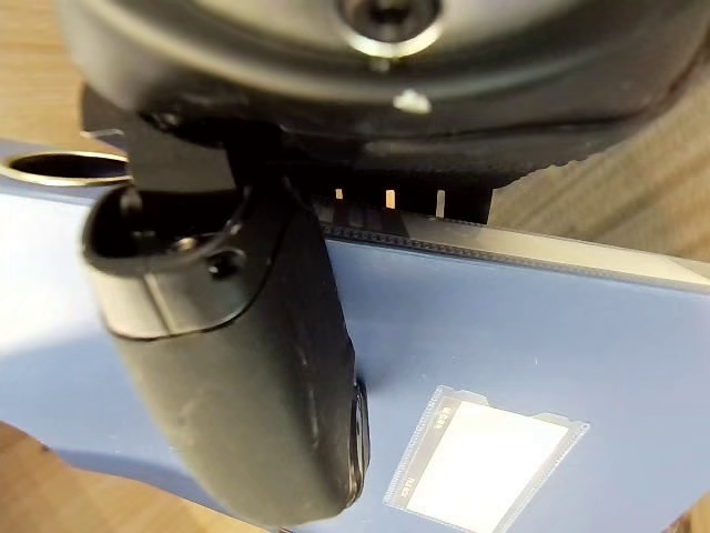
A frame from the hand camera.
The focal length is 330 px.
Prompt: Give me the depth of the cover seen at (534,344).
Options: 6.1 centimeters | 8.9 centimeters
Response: 8.9 centimeters

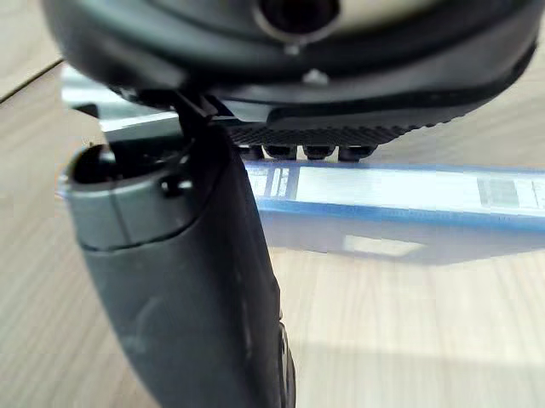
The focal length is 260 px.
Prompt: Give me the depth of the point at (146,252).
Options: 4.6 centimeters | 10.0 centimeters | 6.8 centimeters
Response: 4.6 centimeters

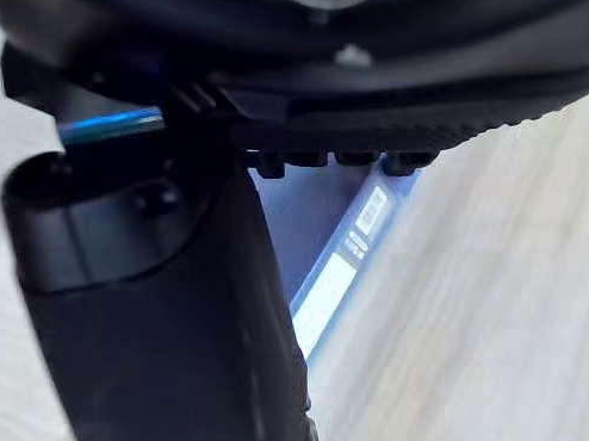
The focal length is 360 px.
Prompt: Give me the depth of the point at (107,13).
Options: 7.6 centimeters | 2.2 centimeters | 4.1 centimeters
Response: 4.1 centimeters

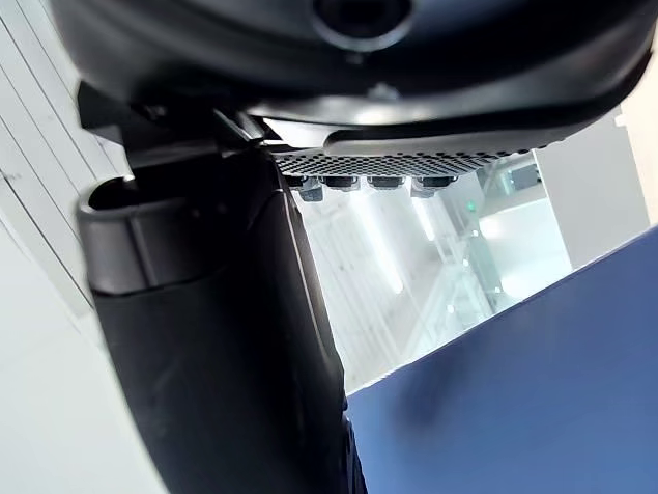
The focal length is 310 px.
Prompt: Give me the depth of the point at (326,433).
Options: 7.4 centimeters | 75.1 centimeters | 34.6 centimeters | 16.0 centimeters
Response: 7.4 centimeters

